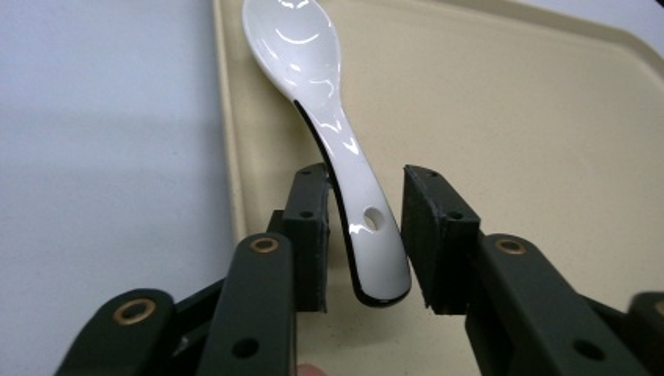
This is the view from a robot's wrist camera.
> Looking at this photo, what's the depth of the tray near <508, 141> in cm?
17.4 cm.
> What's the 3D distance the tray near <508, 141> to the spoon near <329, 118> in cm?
11.3 cm.
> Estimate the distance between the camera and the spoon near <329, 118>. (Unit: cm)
10.6 cm.
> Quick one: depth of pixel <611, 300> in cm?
13.9 cm.
